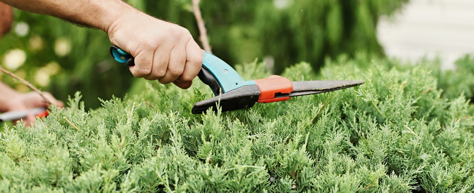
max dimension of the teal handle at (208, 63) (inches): 7.4
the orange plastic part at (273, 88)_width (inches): 1.7
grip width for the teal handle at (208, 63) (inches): 1.4
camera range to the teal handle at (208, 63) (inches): 20.4
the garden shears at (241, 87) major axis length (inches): 12.6
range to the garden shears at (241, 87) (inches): 19.9
